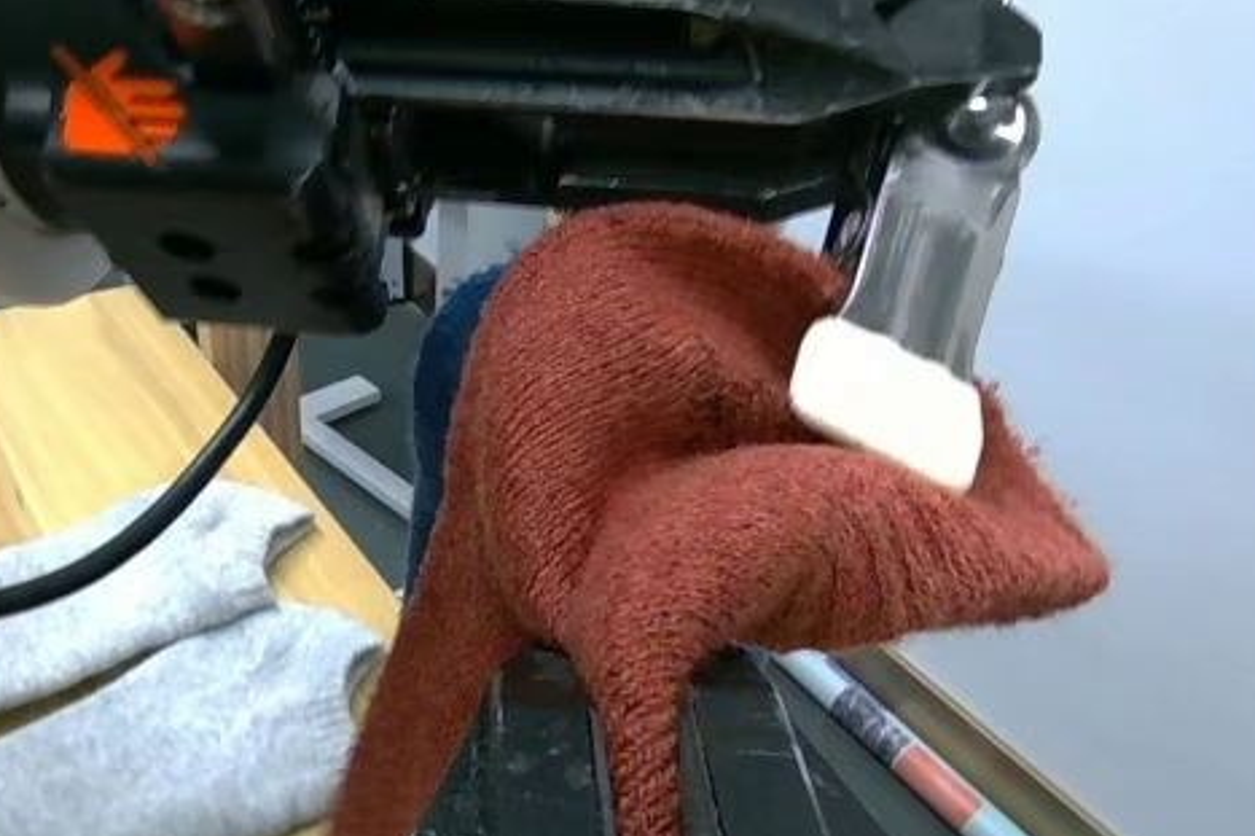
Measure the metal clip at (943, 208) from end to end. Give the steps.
Real span ≈ 2.6 cm
Edge pixels: (904, 345), (976, 98)
Span in the image = √((976 - 904)² + (345 - 98)²) = 257 px
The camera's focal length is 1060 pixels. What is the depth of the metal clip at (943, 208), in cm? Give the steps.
Distance = focal length × real span / span in the image = 1060 × 2.6 / 257 = 10.7 cm
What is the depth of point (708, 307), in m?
0.103
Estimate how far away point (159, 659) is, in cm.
33.4
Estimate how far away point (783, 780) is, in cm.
6.9
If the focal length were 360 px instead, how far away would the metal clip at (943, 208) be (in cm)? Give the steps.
Distance = focal length × real span / span in the image = 360 × 2.6 / 257 = 3.6 cm
